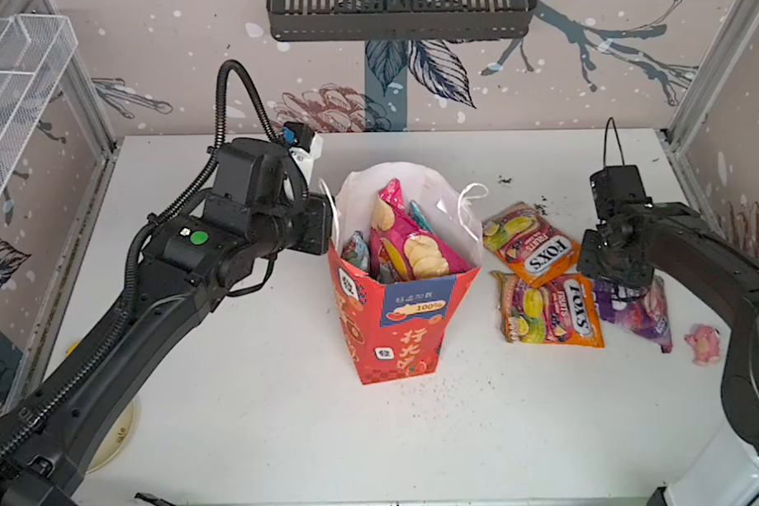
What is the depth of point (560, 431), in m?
0.86
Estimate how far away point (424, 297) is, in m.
0.74
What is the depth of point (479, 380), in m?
0.91
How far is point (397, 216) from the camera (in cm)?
84.2
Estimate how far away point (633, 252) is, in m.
0.70
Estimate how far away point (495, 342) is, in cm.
94.4
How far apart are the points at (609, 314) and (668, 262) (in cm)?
28.5
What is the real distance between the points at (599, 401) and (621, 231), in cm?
33.2
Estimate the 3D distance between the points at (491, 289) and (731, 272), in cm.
47.7
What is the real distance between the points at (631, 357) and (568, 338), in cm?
10.1
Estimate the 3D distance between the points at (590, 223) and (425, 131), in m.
0.38
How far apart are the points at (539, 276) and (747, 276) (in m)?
0.44
